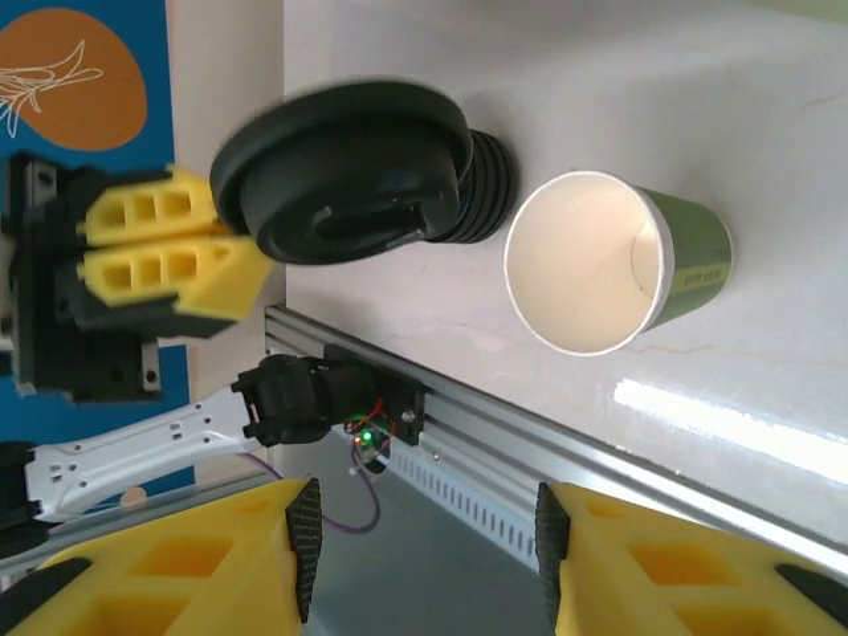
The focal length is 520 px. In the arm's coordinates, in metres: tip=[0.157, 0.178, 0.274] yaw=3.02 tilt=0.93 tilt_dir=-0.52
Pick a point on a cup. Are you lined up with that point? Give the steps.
Cup: pixel (607, 257)
Spot straight below the gripper: (837, 337)
Error right in the picture ≈ -0.113 m
Error up in the picture ≈ 0.037 m
Picture right, in the arm's axes = (cos(yaw), sin(yaw)) = (cos(3.02), sin(3.02)) = (-0.993, 0.121)
Picture up, in the arm's axes = (-sin(yaw), cos(yaw)) = (-0.121, -0.993)
Move = error right × picture right + error up × picture up = -0.113 × (-0.993, 0.121) + 0.037 × (-0.121, -0.993) = (0.108, -0.050) m
Goal = tip + move = (0.157, 0.178) + (0.108, -0.050) = (0.265, 0.128) m
Length of the move = √(0.108² + (-0.050)²) = 0.119 m
Lined up (within 0.02 m)? 0.119 ≥ 0.02, so no
